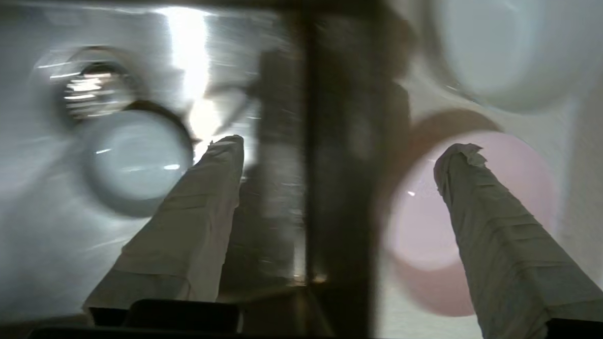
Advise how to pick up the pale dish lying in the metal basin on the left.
Grip it gently but firmly by its rim, since it may be wet and slippery.
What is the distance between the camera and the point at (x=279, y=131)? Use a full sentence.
The point at (x=279, y=131) has a depth from the camera of 45.4 cm.
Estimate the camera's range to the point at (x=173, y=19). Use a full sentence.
In camera coordinates, the point at (x=173, y=19) has a depth of 40.4 cm.
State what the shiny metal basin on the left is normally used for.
It looks like a sink, which is normally used for washing things such as dishes.
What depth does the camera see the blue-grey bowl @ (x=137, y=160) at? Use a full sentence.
The camera is separated from the blue-grey bowl @ (x=137, y=160) by 42.1 cm.
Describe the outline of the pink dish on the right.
The pink dish has a rounded outline.
